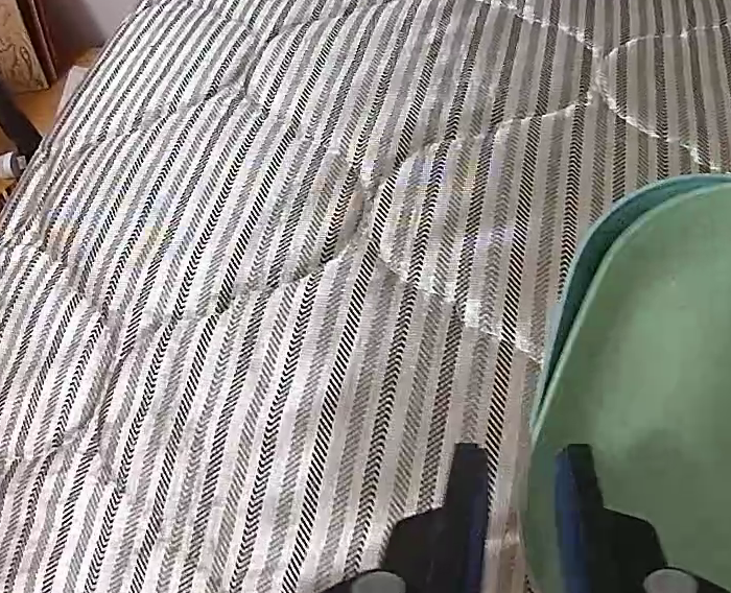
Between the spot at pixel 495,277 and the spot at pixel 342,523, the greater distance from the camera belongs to the spot at pixel 495,277.
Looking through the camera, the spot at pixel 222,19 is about 300 mm away.
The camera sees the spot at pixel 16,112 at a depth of 504 mm.
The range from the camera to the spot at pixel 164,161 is 253 mm.
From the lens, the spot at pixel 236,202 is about 234 mm away.
